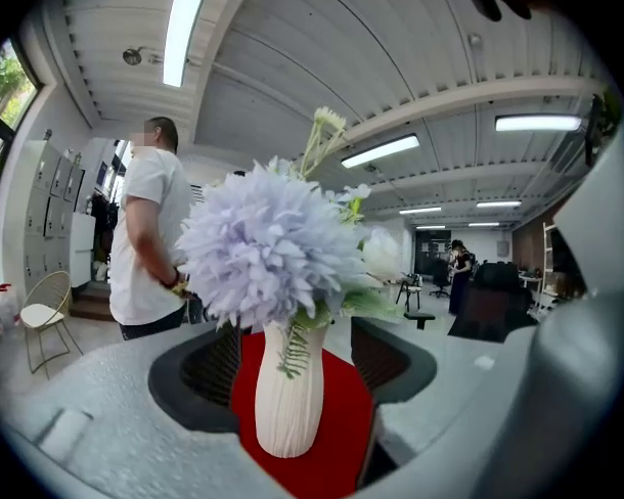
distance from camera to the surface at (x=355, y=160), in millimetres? That's 2117 mm.
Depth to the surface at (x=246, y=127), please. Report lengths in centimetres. 184 cm, roughly.
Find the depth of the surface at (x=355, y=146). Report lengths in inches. That's 89 in.
